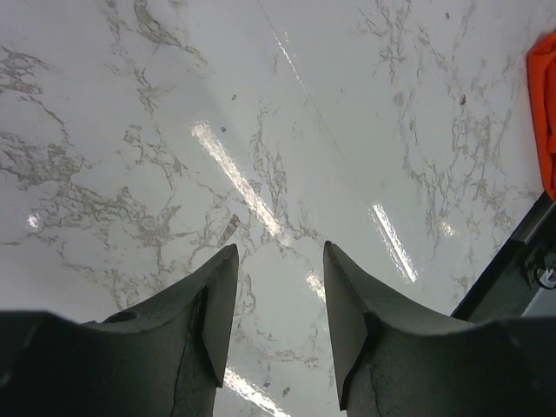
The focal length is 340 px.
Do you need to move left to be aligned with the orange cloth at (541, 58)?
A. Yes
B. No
B
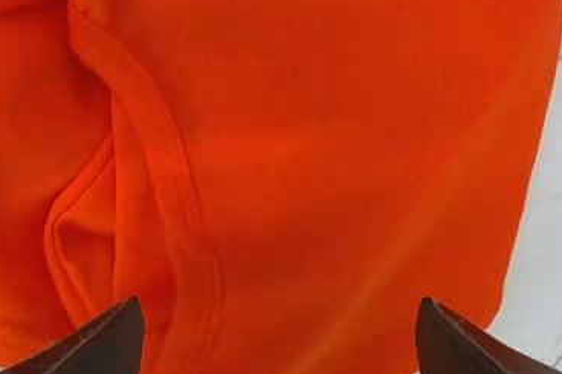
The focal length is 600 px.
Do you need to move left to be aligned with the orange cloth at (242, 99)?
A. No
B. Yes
B
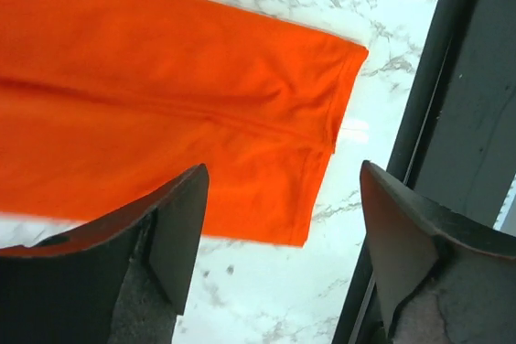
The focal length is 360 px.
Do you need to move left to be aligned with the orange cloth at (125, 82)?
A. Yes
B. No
A
